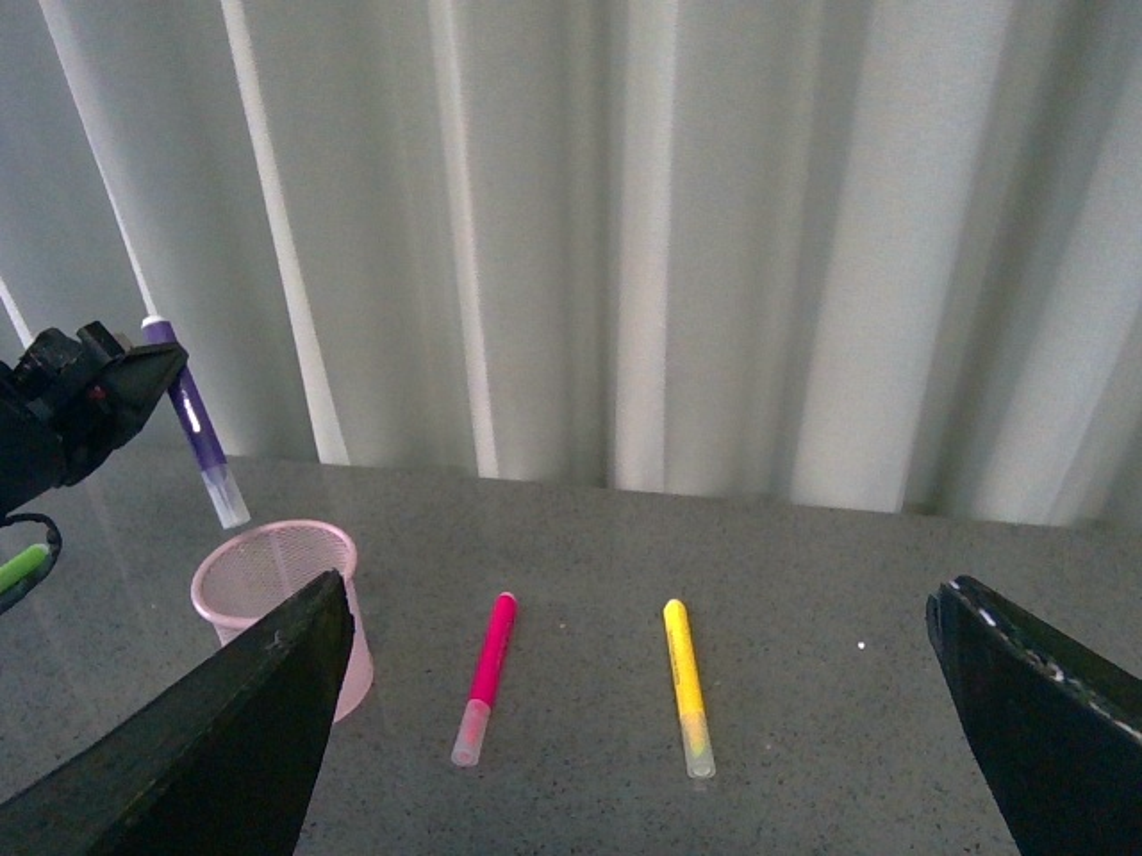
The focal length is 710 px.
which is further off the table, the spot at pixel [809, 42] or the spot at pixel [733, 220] spot at pixel [809, 42]
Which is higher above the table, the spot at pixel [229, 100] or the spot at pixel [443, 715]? spot at pixel [229, 100]
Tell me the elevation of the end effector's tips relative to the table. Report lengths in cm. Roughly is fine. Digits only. 29
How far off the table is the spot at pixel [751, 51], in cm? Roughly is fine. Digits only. 36
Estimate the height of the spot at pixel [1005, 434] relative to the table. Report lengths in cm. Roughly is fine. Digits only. 7
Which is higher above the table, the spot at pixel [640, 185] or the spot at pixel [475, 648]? spot at pixel [640, 185]
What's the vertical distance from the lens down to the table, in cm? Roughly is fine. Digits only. 36
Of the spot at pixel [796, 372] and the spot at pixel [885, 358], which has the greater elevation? spot at pixel [885, 358]
